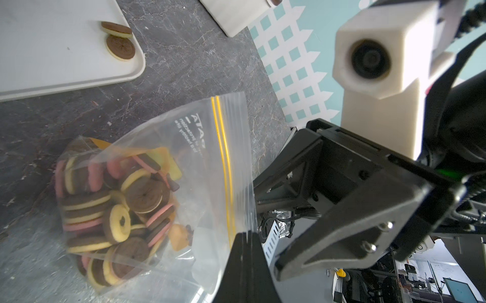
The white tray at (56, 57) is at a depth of 18 centimetres.
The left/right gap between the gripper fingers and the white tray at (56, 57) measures 20 centimetres left.
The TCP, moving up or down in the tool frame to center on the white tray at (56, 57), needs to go 9 centimetres up.
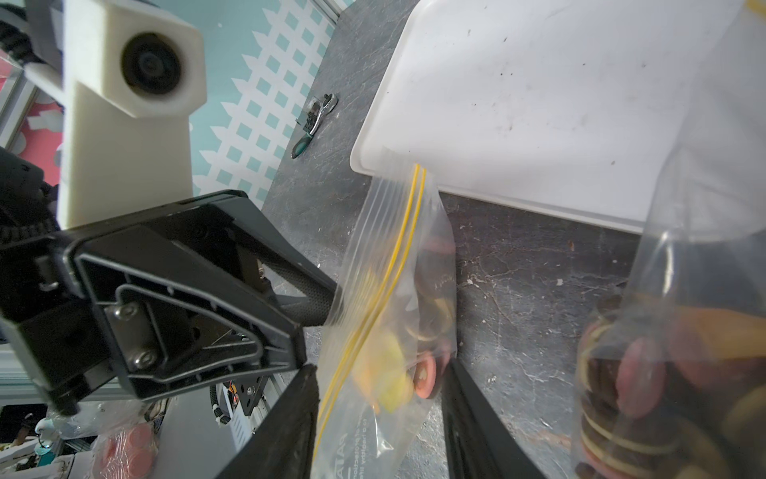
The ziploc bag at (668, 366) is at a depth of 10 centimetres.
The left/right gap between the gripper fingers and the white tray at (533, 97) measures 14 centimetres right.
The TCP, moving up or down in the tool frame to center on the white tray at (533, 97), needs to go 8 centimetres up.
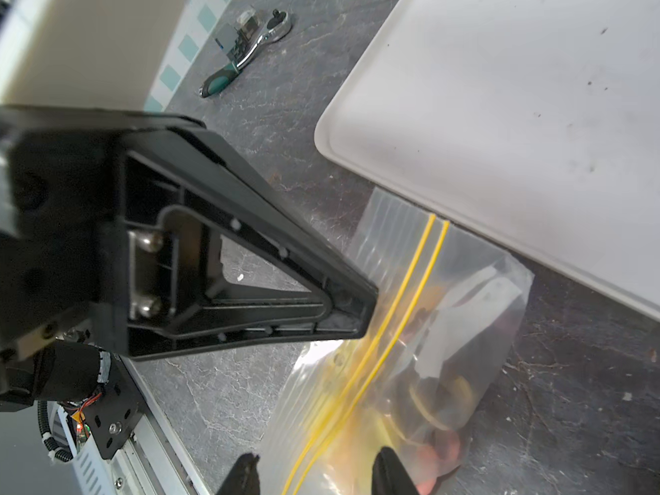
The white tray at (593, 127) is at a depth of 23 centimetres.
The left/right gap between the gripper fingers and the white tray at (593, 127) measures 19 centimetres right.
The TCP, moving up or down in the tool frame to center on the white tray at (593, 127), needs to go 8 centimetres up.
